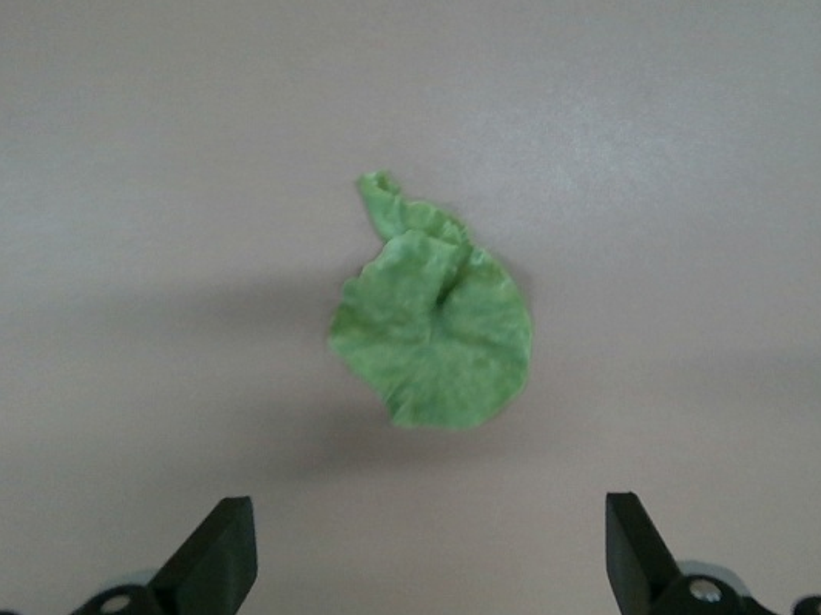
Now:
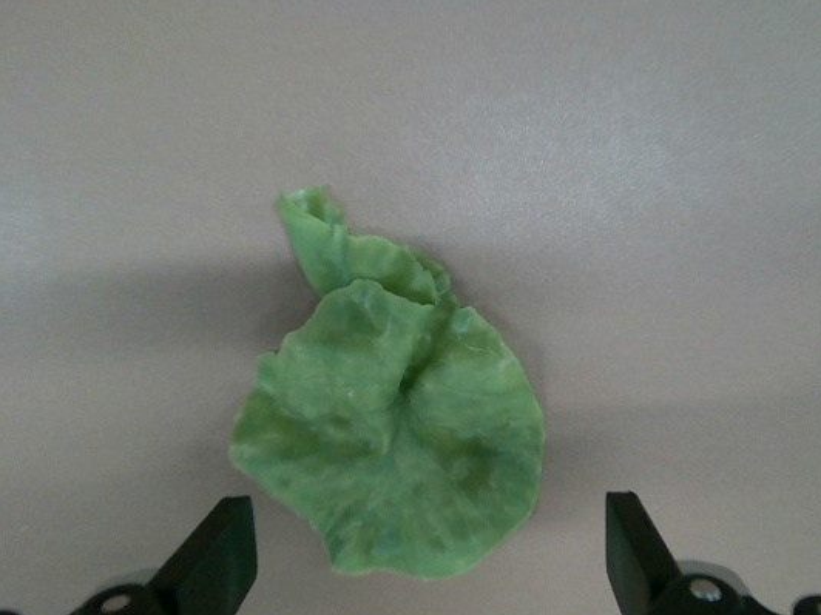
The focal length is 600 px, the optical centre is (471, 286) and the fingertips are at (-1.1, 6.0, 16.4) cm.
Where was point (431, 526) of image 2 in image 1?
[457, 393]
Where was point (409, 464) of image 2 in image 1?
[443, 351]
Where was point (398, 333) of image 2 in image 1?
[436, 263]
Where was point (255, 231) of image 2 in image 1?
[342, 200]
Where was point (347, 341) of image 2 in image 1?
[404, 269]
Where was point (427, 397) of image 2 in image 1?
[454, 307]
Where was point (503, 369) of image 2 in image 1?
[504, 287]
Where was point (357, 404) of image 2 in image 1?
[409, 310]
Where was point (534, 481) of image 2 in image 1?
[526, 366]
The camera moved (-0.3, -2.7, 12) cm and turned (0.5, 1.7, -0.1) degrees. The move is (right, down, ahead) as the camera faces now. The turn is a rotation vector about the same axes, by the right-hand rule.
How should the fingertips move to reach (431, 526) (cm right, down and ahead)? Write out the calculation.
Same point in image 1: (457, 393)
Lens distortion: small
With the camera's turn undone = (457, 393) rotated by (-0.5, -1.7, 0.1) degrees = (439, 398)
Parallax in y = 398 - 526 = -128 px
Pixels from centre = 398 - 286 = 112 px
Depth = (focal length · move down - pixels from centre · move ahead) / parallax = (600 · (-2.7) - 112 · 12) / (-128) = (-1620 - 1344) / (-128) = -2964 / (-128) = 23.2 cm
Right of the camera = (x - centre x) · depth / focal length = (431 - 471) · 23.2 / 600 = -1.5 cm
Down from the camera = (y - centre y) · depth / focal length = (526 - 286) · 23.2 / 600 = 9.3 cm
From the fingertips = (right, down, depth) - fingertips = (-1.5, 9.3, 23.2) - (-1.1, 6.0, 16.4) = (-0.4, 3.3, 6.8) cm
Would the fingertips close on that exact spot? no
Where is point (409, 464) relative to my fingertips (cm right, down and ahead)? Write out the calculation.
Same point in image 1: (443, 351)
Lens distortion: small
With the camera's turn undone = (443, 351) rotated by (-0.5, -1.7, 0.1) degrees = (425, 356)
Parallax in y = 356 - 464 = -108 px
Pixels from centre = 356 - 286 = 70 px
Depth = (focal length · move down - pixels from centre · move ahead) / parallax = (600 · (-2.7) - 70 · 12) / (-108) = (-1620 - 840) / (-108) = -2460 / (-108) = 22.8 cm
Right of the camera = (x - centre x) · depth / focal length = (409 - 471) · 22.8 / 600 = -2.4 cm
Down from the camera = (y - centre y) · depth / focal length = (464 - 286) · 22.8 / 600 = 6.8 cm
From the fingertips = (right, down, depth) - fingertips = (-2.4, 6.8, 22.8) - (-1.1, 6.0, 16.4) = (-1.3, 0.8, 6.4) cm
Would the fingertips close on that exact spot? no
